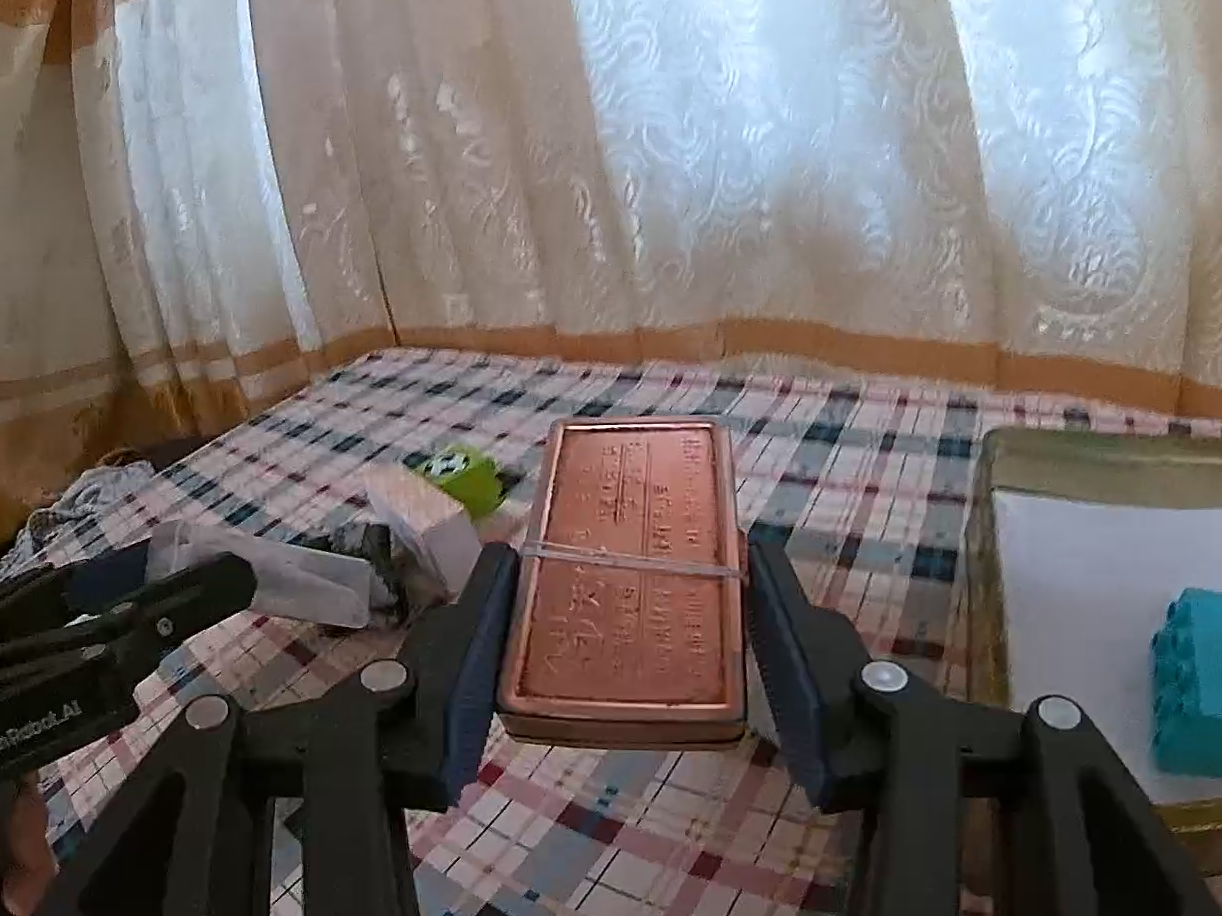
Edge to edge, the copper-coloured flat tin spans 0.041 metres.
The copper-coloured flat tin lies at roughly 0.111 metres from the camera.
